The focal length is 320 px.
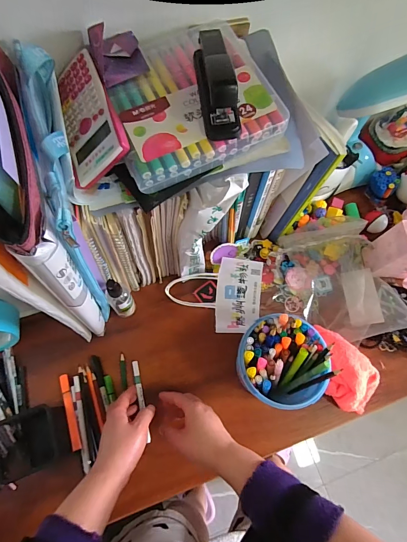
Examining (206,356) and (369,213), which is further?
(369,213)

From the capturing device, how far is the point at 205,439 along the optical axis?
415 mm

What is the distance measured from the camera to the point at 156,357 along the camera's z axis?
0.577m

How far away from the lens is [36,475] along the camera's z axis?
0.504 m

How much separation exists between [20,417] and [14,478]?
8.8 centimetres

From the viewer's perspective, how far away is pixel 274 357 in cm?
47.0

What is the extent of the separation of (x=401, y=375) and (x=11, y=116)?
0.694m

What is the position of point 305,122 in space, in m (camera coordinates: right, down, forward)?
(0.136, -0.197, 0.420)

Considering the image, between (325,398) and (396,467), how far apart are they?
39.43 inches

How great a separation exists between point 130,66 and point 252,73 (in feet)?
0.468

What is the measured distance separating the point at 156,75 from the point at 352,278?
479mm

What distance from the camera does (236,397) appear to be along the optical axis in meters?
0.556

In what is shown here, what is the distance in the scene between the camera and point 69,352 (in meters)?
0.586

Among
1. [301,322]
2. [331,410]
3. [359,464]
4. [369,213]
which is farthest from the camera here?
[359,464]

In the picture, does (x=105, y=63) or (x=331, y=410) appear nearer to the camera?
(x=105, y=63)

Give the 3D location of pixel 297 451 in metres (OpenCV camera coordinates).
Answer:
(0.365, 0.698, 1.225)

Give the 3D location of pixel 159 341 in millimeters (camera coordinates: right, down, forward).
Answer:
(-81, 131, 588)

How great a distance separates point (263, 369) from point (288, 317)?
85mm

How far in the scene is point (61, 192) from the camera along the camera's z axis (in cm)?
28.7

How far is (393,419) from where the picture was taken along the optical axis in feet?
4.086

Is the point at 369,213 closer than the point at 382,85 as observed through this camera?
No

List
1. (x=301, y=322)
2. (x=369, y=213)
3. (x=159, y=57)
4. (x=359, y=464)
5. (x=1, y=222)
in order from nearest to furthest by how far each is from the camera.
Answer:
1. (x=1, y=222)
2. (x=159, y=57)
3. (x=301, y=322)
4. (x=369, y=213)
5. (x=359, y=464)

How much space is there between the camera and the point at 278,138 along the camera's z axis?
14.86 inches
